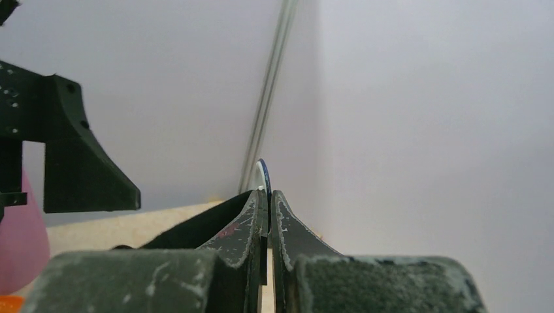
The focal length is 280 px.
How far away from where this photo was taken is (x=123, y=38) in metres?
0.594

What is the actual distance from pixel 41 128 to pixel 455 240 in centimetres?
67.5

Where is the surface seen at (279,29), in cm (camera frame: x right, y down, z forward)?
(0.6, -39.1, 84.9)

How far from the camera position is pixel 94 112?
0.609 m

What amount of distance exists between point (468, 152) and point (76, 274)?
2.149 ft

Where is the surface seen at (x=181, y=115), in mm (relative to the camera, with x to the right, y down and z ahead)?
(-254, -114, 752)

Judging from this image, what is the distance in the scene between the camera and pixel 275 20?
84.1 centimetres

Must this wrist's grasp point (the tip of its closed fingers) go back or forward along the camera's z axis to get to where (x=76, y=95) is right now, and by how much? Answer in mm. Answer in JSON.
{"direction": "forward", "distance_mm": 66}

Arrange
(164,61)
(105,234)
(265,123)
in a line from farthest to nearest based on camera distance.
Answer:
(265,123), (164,61), (105,234)

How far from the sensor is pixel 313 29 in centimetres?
79.7

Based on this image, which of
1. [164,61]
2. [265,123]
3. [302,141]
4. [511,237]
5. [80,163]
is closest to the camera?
[80,163]

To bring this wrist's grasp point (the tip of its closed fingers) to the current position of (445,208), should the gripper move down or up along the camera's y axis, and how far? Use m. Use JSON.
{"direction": "down", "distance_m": 0.085}

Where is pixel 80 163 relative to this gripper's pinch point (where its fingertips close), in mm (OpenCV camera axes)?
(-129, -17, 39)

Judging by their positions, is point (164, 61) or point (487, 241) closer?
point (487, 241)

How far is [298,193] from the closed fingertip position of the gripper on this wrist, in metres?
0.712

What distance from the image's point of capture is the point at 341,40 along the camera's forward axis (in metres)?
0.738

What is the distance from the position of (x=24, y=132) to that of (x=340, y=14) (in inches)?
29.10

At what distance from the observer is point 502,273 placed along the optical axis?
0.519 meters

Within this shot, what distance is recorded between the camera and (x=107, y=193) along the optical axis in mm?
182

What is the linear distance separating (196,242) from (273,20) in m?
0.818

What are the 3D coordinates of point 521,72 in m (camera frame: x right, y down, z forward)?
(0.430, -0.153, 0.492)

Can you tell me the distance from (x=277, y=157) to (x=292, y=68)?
277 millimetres

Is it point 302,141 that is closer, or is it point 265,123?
point 302,141

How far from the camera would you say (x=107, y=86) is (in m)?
0.607

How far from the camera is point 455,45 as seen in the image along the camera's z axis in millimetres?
562

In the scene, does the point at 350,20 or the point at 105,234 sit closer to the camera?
the point at 105,234

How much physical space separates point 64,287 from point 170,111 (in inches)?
29.51
